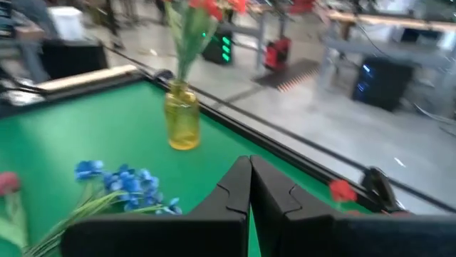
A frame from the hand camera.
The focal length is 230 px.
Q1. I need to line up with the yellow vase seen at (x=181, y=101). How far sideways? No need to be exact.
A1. 0.09 m left

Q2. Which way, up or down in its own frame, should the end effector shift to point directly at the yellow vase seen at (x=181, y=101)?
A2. down

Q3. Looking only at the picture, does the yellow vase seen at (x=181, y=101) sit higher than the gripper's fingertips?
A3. yes

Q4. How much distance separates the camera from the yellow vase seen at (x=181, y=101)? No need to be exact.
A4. ~0.42 m

